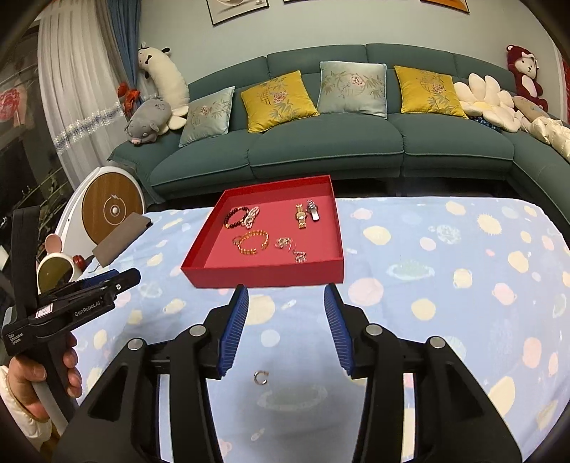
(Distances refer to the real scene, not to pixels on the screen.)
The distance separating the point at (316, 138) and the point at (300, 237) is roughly 669 millimetres.
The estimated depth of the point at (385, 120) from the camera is 912 millimetres.
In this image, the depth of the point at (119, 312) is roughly 314 millimetres.
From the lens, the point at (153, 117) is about 1107 millimetres away.
